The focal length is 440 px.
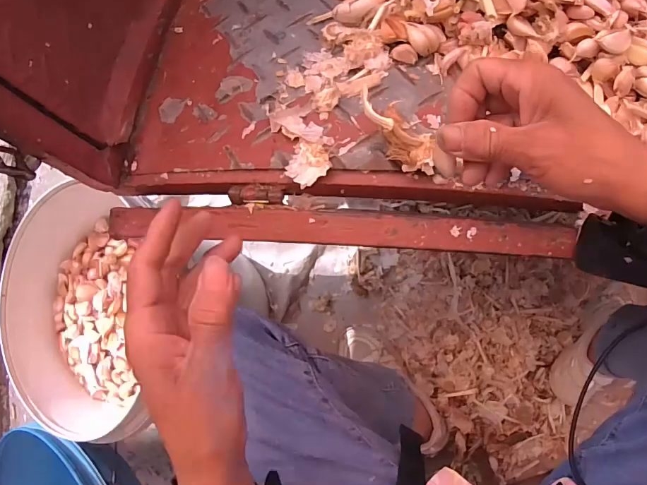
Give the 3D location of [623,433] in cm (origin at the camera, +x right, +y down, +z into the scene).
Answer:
(24.9, 16.1, 27.8)

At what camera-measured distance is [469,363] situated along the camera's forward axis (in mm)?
605

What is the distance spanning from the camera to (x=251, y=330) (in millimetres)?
374

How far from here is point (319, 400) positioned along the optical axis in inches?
14.61

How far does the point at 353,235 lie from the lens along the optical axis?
0.313 m

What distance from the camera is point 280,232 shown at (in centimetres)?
31.9

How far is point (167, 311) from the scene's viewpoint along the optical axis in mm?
216

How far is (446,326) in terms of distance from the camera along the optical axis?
0.627 meters

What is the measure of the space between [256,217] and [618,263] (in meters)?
0.248

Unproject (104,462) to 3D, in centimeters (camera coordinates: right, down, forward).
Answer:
(-29.7, 26.6, 45.9)

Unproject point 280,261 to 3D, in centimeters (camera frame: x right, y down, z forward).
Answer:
(-7.9, 3.4, 79.5)

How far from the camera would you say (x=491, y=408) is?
23.35 inches

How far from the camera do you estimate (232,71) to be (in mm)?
369

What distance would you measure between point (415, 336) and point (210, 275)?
1.701ft
